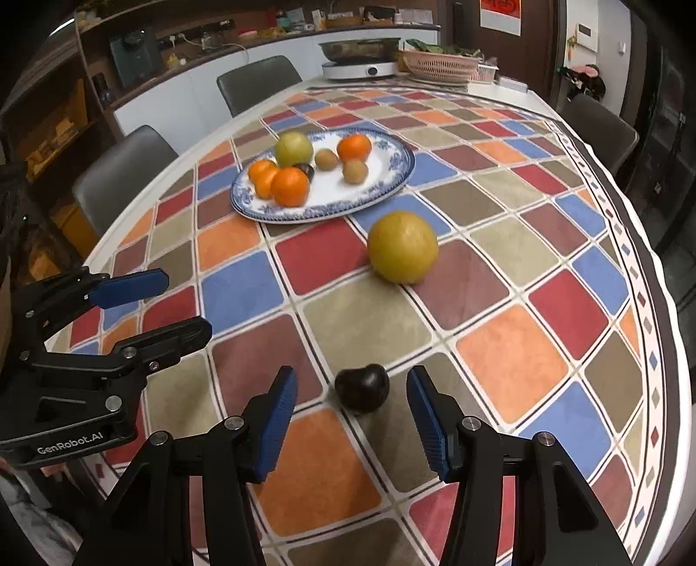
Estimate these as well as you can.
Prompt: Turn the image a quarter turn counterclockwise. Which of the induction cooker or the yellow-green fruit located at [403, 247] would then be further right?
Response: The yellow-green fruit

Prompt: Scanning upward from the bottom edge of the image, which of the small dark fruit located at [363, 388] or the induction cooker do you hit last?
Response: The induction cooker

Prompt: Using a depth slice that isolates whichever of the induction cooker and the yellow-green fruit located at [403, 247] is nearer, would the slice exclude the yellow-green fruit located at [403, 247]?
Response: No

